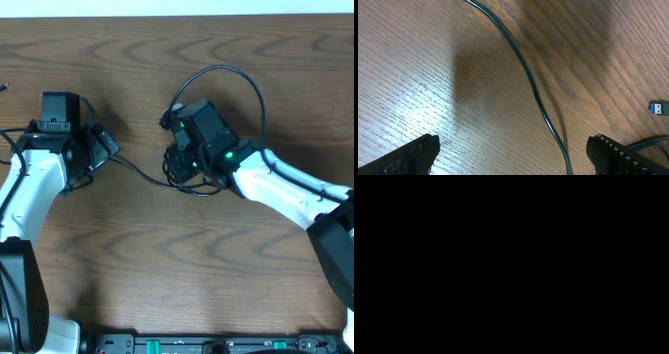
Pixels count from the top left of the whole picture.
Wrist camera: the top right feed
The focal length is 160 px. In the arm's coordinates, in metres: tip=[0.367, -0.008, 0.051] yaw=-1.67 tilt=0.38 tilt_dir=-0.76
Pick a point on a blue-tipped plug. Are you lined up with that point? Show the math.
Blue-tipped plug: pixel (659, 108)
Where the gripper would land: (498, 112)
Error right in the picture ~ 0.196 m
Error up in the picture ~ -0.005 m (as if seen from straight overhead; perspective puts the point's pixel above the landing spot)
Picture right, in the arm's axes = (cos(yaw), sin(yaw)) = (cos(-1.67), sin(-1.67)) = (-0.099, -0.995)
Picture up, in the arm's axes = (-sin(yaw), cos(yaw)) = (0.995, -0.099)
Move = error right * picture right + error up * picture up = 0.196 * (-0.099, -0.995) + (-0.005) * (0.995, -0.099) = (-0.024, -0.195) m
New position = tip + move = (0.367, -0.008) + (-0.024, -0.195) = (0.343, -0.203) m
Length of the move = sqrt((-0.024)**2 + (-0.195)**2) = 0.196 m
Lined up (within 0.02 m)? 0.196 >= 0.02, so no
